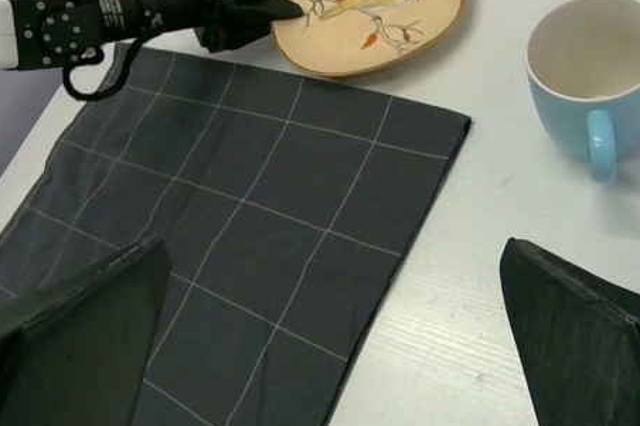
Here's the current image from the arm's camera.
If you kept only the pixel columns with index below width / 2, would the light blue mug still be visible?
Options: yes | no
no
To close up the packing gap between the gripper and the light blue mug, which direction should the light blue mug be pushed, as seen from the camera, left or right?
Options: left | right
left
